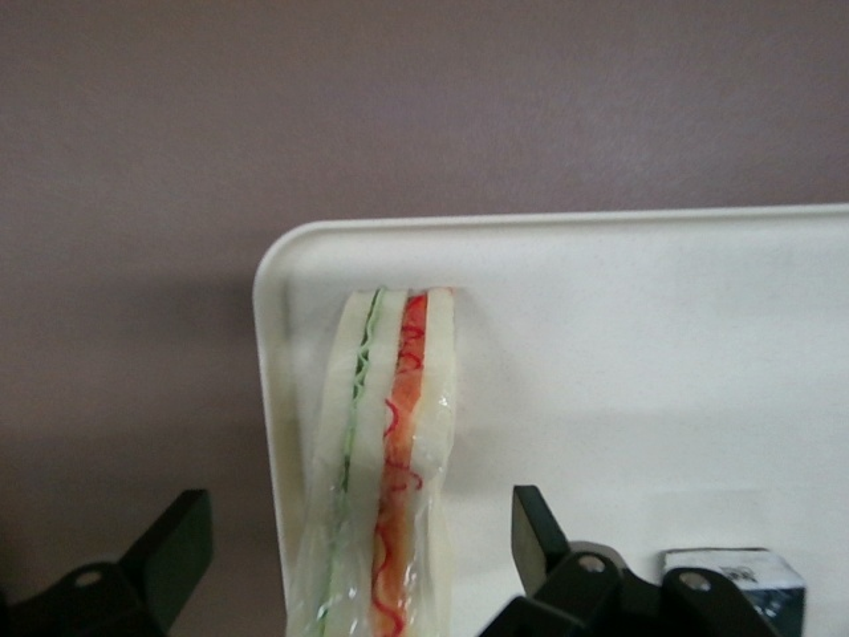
The left-right offset of the sandwich seen at (385, 465) with respect to the end effector is 3 millimeters to the left.
In the gripper's forward direction, the gap from the tips to the sandwich seen at (385, 465) measures 16 millimeters.
